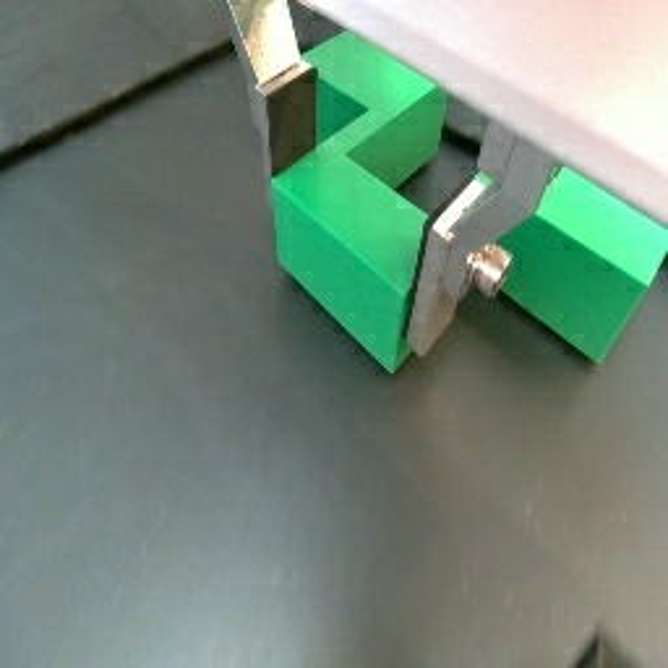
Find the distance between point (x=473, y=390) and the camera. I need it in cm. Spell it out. fourteen centimetres
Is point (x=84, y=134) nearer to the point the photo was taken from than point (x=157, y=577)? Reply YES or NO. NO
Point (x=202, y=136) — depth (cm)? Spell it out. twenty-two centimetres
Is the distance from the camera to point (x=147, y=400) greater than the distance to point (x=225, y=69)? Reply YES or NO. NO
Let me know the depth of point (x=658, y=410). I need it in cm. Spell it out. fourteen centimetres
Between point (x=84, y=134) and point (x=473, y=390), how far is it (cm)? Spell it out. twenty-three centimetres
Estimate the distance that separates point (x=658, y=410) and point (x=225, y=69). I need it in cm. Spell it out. twenty-seven centimetres
